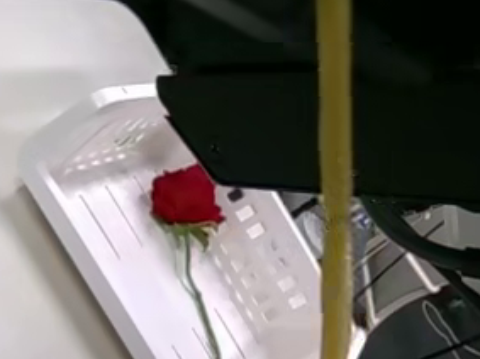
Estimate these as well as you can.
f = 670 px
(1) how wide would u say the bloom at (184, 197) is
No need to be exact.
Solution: Roughly 3 inches
